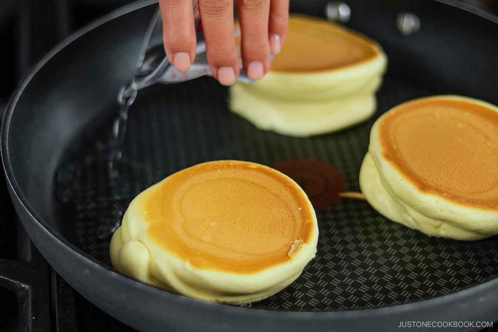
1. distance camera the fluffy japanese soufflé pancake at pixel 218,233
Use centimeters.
41.3 centimeters
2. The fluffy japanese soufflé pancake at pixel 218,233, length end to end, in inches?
4.1 inches
